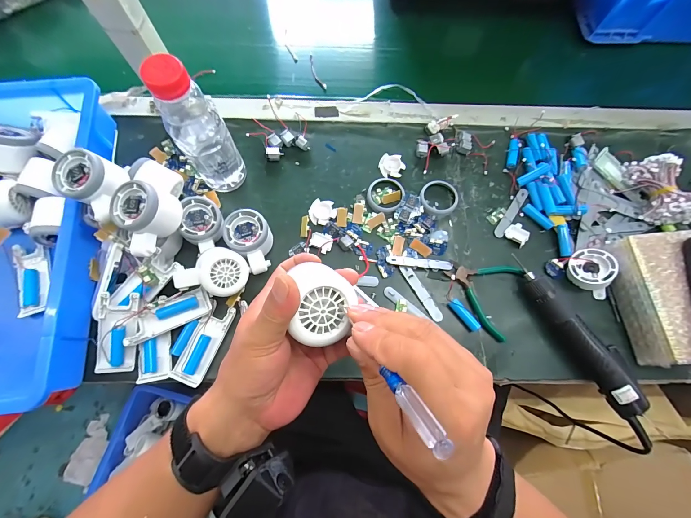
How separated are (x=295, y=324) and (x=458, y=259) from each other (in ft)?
1.011

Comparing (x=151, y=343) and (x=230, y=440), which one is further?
(x=151, y=343)

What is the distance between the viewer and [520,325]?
0.428 metres

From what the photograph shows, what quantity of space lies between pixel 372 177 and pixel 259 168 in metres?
0.180

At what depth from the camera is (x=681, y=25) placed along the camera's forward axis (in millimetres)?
536

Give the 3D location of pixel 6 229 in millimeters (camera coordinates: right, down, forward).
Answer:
(-441, -38, 401)

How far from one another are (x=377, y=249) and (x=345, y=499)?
12.25 inches

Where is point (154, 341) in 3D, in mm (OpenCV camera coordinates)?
(-247, 107, 398)

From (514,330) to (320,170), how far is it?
14.62 inches

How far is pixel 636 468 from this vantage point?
0.723m

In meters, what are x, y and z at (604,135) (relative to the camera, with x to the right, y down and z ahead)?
(0.427, -0.204, 0.507)

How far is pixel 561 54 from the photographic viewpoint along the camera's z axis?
2.022 feet

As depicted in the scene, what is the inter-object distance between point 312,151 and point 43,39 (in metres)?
0.626

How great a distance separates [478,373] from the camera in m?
0.193

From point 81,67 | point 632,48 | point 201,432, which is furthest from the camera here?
point 81,67

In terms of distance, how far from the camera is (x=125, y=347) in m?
0.384

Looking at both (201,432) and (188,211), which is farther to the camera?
(188,211)

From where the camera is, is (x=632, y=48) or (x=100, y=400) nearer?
(x=632, y=48)

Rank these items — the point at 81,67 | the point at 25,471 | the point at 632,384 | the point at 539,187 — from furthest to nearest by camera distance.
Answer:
the point at 25,471
the point at 81,67
the point at 539,187
the point at 632,384

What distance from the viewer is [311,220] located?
46.3 centimetres

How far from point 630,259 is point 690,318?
93 mm

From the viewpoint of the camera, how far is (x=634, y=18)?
528mm

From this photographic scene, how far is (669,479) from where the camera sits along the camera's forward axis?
2.239 ft
